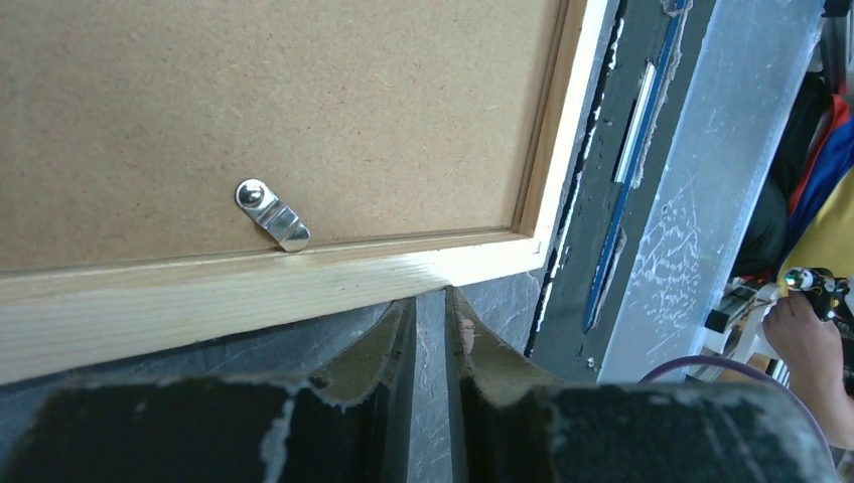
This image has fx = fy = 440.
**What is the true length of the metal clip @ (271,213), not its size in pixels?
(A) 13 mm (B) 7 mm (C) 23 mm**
C

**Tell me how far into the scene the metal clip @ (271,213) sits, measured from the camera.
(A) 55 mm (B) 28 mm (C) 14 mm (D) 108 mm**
D

